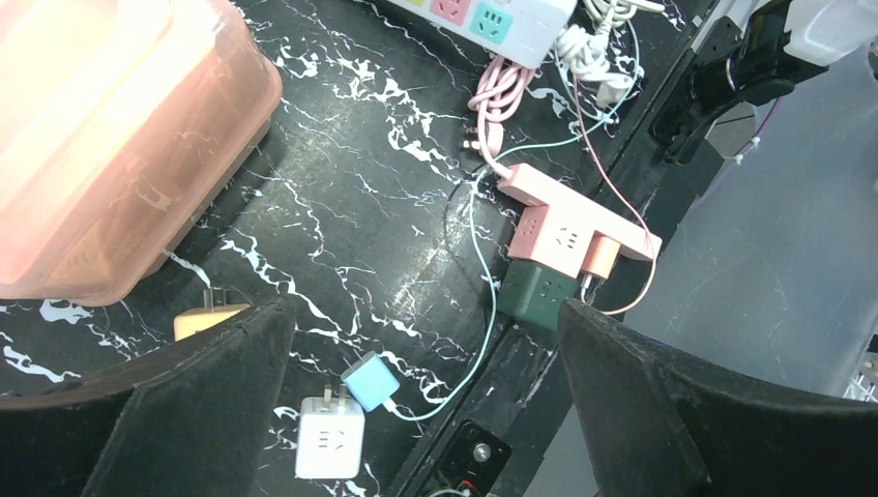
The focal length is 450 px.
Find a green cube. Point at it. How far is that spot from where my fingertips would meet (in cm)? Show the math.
Where the fingertips would meet: pixel (423, 306), depth ≈ 14.9 cm
Green cube: pixel (534, 290), depth ≈ 43.8 cm
Ahead = object depth - fingertip depth = 43.8 - 14.9 = 28.9 cm
Right of the fingertips ≈ 10.4 cm
Down from the fingertips ≈ 1.9 cm
Total distance = √(ahead² + right² + down²) = √(28.9² + 10.4² + 1.9²) = 30.8 cm
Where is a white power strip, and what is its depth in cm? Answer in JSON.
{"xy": [517, 26], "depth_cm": 41.4}
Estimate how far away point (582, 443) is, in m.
0.532
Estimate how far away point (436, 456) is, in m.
0.488
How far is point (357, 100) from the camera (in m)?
0.460
